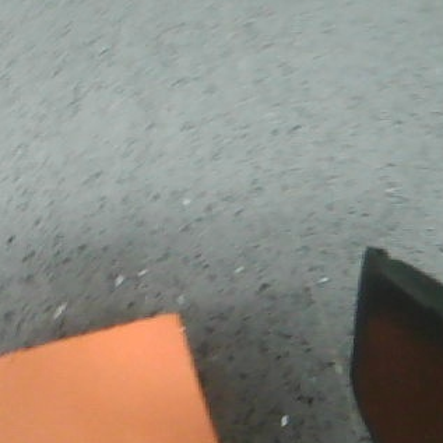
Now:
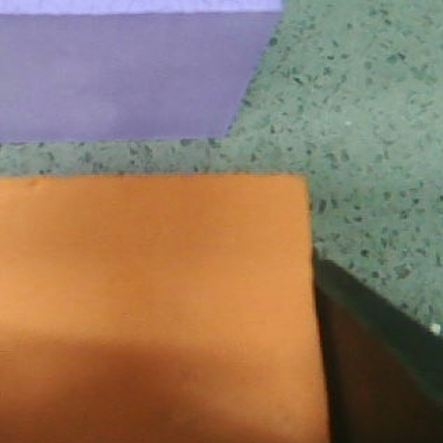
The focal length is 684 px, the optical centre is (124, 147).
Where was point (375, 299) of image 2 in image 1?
on the gripper
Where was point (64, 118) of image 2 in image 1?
out of view
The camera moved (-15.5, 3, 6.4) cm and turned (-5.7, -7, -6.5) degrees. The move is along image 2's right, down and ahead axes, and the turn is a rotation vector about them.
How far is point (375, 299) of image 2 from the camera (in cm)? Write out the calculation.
Match in image 1: it moves with the camera, so can't triangulate
Depth ≈ 9.7 cm
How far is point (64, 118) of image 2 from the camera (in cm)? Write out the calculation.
Match in image 1: out of view, so can't triangulate
Depth ≈ 16.4 cm
